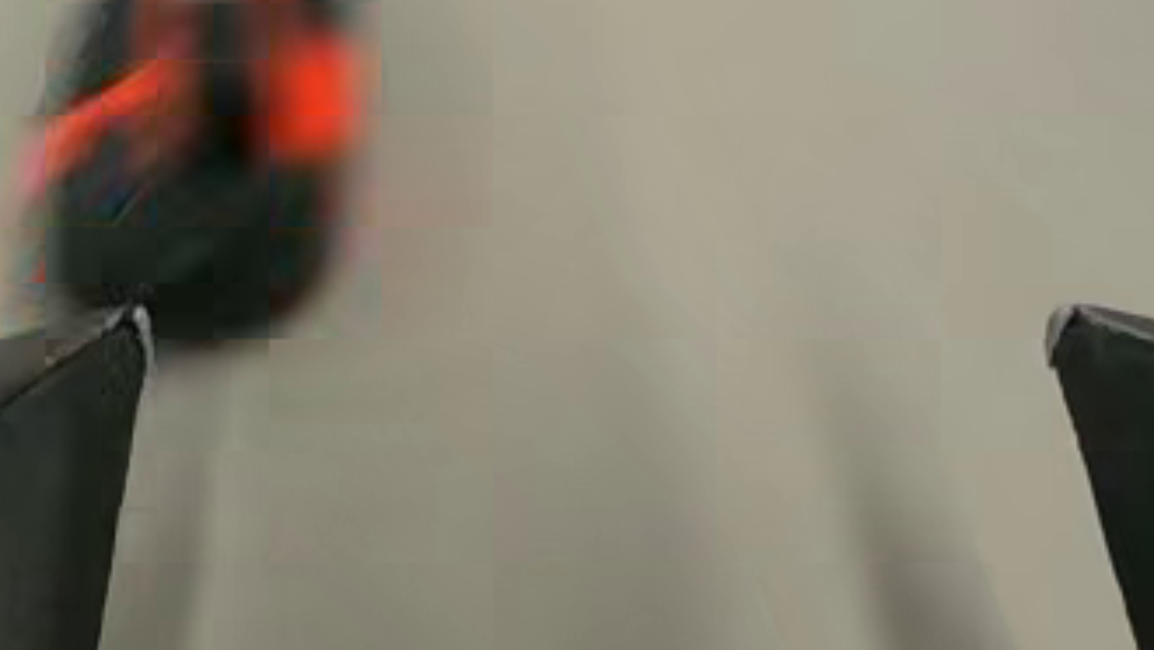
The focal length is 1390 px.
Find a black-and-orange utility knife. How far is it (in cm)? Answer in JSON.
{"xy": [197, 40], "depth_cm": 15.9}
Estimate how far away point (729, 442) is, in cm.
14.8
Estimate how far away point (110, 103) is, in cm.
15.8
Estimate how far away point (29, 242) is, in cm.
15.9
